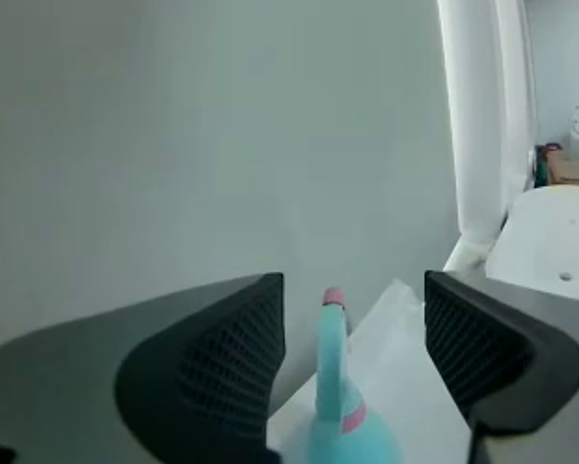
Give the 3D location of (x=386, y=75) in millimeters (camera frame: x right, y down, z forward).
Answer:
(206, -342, 528)

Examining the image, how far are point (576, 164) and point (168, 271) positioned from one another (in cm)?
201.6

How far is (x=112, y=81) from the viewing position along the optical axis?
0.243 meters

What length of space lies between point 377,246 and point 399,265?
5.28 inches

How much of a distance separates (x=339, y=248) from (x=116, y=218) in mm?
369

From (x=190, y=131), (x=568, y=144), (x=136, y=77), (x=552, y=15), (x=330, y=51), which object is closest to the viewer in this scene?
(x=136, y=77)

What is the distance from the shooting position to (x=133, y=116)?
268 millimetres

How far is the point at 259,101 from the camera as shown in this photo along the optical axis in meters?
0.357

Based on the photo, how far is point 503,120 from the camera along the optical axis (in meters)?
0.762

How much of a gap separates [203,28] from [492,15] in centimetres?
93.2

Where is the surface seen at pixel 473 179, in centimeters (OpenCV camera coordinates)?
(67.3, -16.0, 88.4)

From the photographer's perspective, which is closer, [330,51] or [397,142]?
[330,51]

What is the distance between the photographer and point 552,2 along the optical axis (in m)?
1.605

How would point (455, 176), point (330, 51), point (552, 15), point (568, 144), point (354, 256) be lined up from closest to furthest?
point (330, 51)
point (354, 256)
point (455, 176)
point (552, 15)
point (568, 144)

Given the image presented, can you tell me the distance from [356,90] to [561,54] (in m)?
3.801

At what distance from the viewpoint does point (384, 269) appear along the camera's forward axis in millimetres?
663

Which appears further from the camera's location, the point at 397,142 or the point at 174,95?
the point at 397,142

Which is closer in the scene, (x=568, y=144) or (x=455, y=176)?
(x=455, y=176)

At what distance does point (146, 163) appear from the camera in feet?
0.957

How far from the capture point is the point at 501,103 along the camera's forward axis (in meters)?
0.721

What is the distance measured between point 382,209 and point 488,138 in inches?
22.23

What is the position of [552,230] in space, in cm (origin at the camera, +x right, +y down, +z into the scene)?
(104.7, 7.4, 86.4)

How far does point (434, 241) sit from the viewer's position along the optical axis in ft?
2.769
